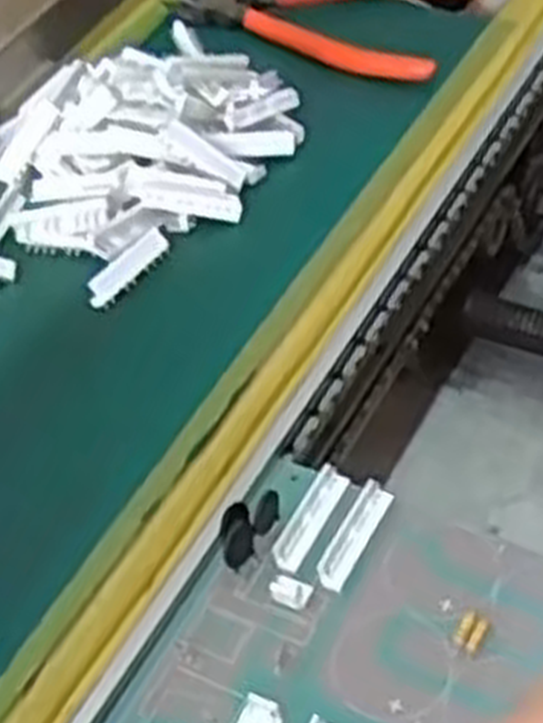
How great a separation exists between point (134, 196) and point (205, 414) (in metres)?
0.11

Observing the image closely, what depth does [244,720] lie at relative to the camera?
0.36 metres

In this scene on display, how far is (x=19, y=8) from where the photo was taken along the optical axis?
654mm

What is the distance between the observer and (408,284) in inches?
19.05

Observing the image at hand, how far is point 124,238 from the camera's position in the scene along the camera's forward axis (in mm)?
482

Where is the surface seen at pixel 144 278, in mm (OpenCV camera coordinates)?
(-50, -33, 488)

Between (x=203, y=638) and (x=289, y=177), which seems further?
(x=289, y=177)

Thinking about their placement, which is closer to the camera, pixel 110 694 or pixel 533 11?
pixel 110 694

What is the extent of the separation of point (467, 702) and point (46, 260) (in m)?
0.24

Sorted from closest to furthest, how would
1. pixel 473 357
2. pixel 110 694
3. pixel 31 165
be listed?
pixel 110 694, pixel 31 165, pixel 473 357

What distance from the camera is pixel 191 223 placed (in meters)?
0.49

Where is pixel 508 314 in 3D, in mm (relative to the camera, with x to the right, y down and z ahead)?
(108, -21, 553)

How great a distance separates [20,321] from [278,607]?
0.17 meters

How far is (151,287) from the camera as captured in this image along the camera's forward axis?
1.605ft

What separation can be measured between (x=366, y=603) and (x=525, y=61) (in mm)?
289

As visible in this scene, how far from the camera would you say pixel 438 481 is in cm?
53.4

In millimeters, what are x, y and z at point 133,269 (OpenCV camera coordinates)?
(-53, -36, 476)

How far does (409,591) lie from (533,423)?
0.613 ft

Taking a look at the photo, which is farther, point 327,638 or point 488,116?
point 488,116

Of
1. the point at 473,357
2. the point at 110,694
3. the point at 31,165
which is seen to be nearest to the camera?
the point at 110,694

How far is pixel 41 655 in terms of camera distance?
1.219 feet

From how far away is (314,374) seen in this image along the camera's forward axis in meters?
0.45

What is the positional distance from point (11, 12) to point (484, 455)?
0.34 meters
